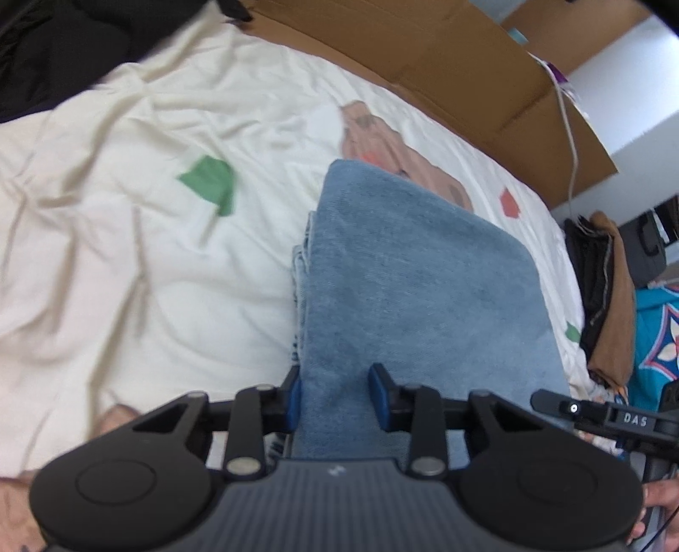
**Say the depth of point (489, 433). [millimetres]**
Looks like 67 millimetres.

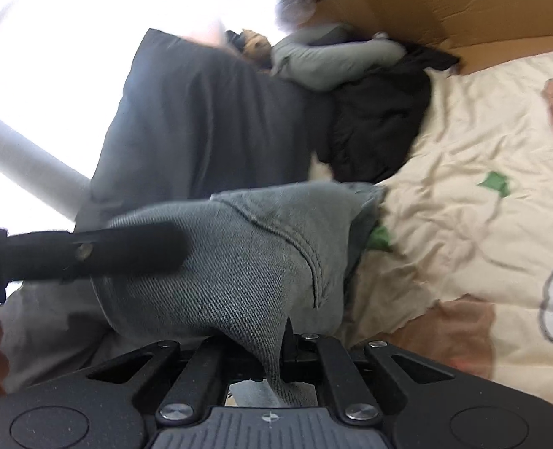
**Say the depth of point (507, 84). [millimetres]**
Looks like 440 millimetres.

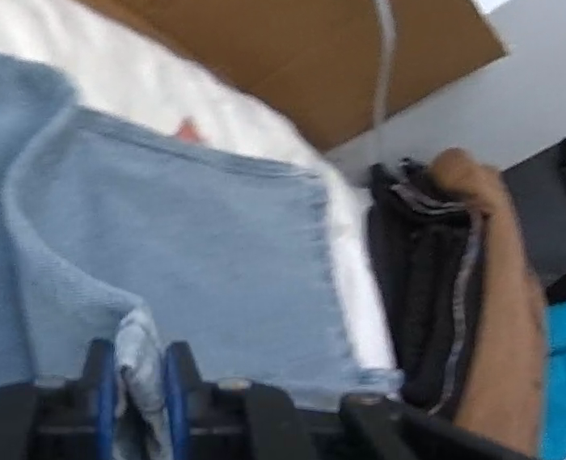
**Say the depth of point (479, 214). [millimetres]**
Looks like 504 millimetres.

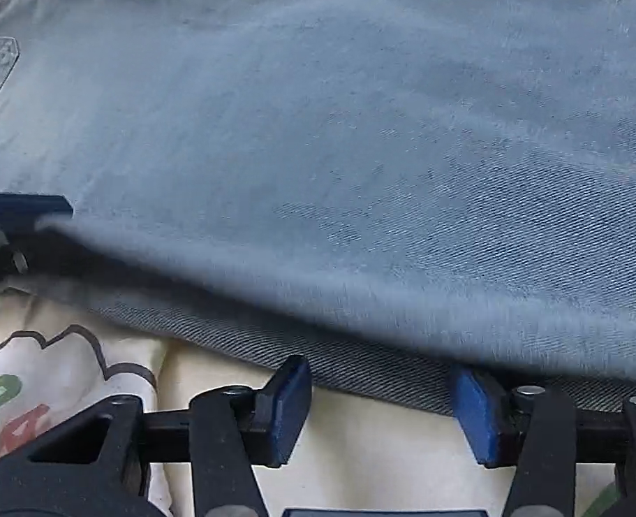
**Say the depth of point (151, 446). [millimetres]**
Looks like 88 millimetres.

